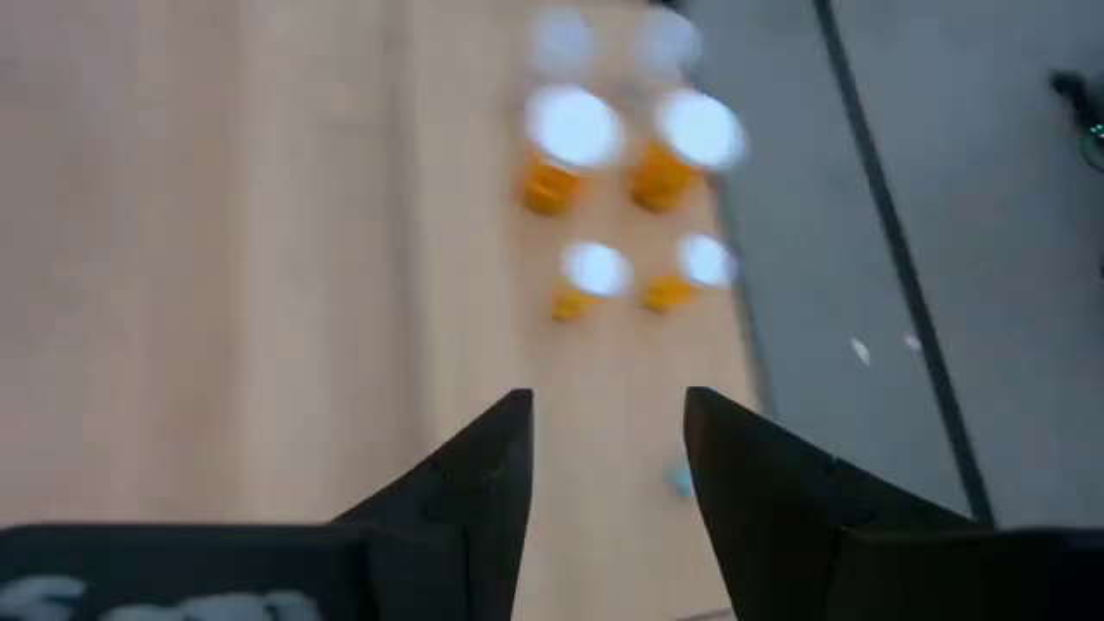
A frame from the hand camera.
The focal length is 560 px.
Teleop here, how wide is the cap at (699, 128) so I can set the jaws? Reply in plain English.
In reality, the cap at (699, 128) is 5.0 centimetres wide.
The cap at (699, 128) is how far from the camera? Reply in plain English.
The depth of the cap at (699, 128) is 29.8 centimetres.
